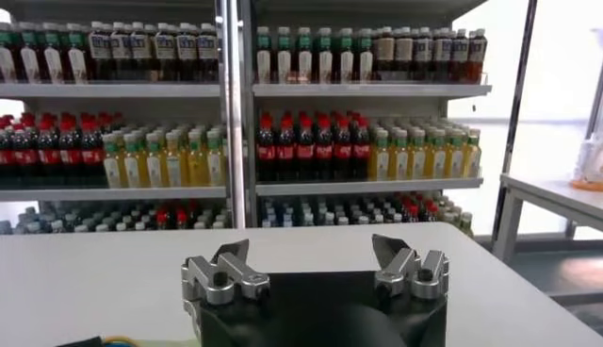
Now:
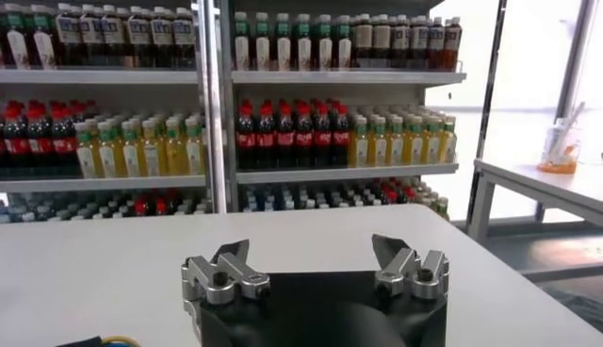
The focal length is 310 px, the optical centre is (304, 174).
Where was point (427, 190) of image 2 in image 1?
[449, 205]
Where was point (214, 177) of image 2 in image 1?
[233, 188]
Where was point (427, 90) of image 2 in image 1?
[450, 102]
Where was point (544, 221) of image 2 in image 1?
[574, 238]
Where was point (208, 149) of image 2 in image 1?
[229, 161]
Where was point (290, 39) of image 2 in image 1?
[312, 52]
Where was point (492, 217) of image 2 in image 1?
[519, 233]
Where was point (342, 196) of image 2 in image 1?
[362, 209]
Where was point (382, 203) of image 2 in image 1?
[403, 217]
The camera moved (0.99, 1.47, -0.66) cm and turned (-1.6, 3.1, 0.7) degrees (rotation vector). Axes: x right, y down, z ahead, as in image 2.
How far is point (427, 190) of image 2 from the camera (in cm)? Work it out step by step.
Same point in image 1: (449, 205)
Lens distortion: small
Corrected for the turn = (449, 205) rotated by (1.6, -3.1, -0.7) degrees = (429, 194)
Disparity in y = 194 - 190 = 4 px, too small to triangulate
Estimated depth ≈ 137.3 cm
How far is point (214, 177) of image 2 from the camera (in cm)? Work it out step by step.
Same point in image 1: (233, 188)
Lens distortion: small
Corrected for the turn = (233, 188) rotated by (1.6, -3.1, -0.7) degrees = (215, 180)
Disparity in y = 180 - 177 = 3 px, too small to triangulate
Estimated depth ≈ 101.6 cm
